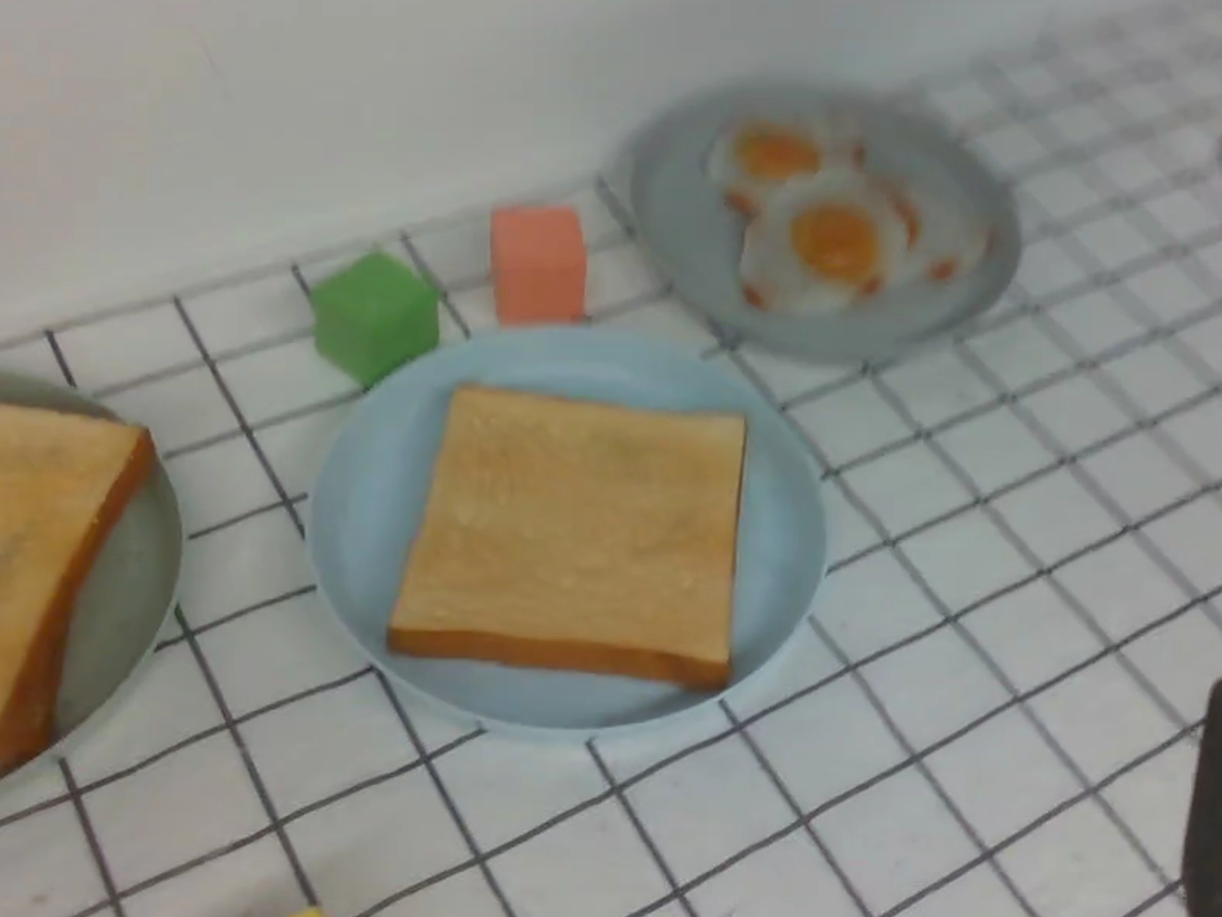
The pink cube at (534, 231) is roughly 38 mm across.
